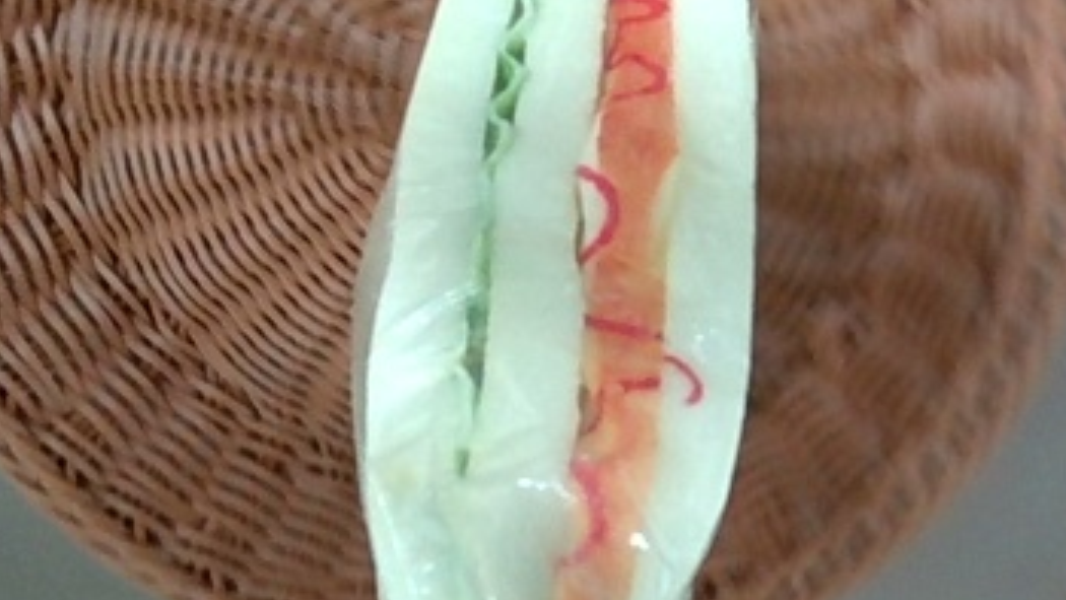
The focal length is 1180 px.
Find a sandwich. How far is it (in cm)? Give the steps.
Location: (564, 330)
Edge pixels: (360, 443), (734, 459)
Size in pixels = √((734 − 360)² + (459 − 443)²) = 374 px
True size ≈ 4.7 cm
Distance = focal length × true size / size in pixels = 1180 × 4.7 / 374 = 14.8 cm
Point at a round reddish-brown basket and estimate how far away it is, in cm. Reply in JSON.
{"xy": [92, 105], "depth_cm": 31.1}
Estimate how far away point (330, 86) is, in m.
0.30
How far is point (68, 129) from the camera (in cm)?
31.7
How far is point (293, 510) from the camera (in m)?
0.33
